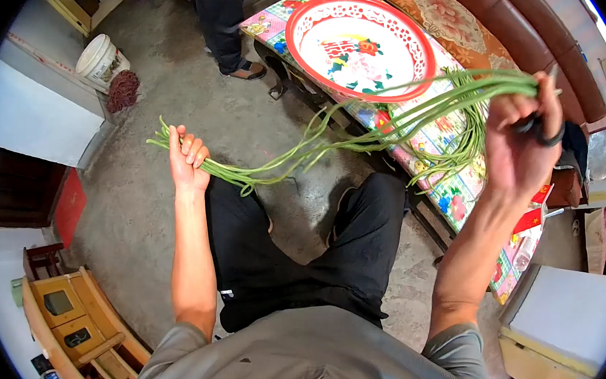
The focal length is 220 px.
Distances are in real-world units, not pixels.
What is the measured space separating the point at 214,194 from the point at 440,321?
0.516 meters

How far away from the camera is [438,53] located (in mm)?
526

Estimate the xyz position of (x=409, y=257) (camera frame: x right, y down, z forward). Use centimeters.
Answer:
(51.0, 32.3, 94.7)

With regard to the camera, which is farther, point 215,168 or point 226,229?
point 226,229

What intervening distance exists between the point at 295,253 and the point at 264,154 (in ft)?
1.532

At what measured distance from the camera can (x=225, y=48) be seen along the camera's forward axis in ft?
2.461

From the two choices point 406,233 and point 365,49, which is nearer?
point 365,49

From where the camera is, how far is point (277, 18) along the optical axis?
525 millimetres

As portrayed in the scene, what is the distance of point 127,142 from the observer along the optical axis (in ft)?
3.178

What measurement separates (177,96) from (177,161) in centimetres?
92.7

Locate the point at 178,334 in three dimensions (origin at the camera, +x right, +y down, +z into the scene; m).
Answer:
(-0.189, 0.215, 0.242)

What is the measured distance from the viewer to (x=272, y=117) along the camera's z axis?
1.013m

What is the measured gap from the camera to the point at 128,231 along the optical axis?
0.951m

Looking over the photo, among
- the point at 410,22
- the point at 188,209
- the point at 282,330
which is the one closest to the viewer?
the point at 282,330

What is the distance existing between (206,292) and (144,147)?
1.014 metres

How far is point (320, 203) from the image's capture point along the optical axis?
99.1 centimetres

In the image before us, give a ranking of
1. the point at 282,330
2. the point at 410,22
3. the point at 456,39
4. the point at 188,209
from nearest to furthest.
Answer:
the point at 282,330
the point at 188,209
the point at 410,22
the point at 456,39

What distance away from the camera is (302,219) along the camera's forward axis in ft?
3.241

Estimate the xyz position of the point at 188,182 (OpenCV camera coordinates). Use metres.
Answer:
(-0.214, -0.013, 0.377)

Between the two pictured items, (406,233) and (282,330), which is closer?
(282,330)

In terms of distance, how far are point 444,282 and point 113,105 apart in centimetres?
165.5

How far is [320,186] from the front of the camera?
1.001 m

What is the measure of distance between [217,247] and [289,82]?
71.2cm
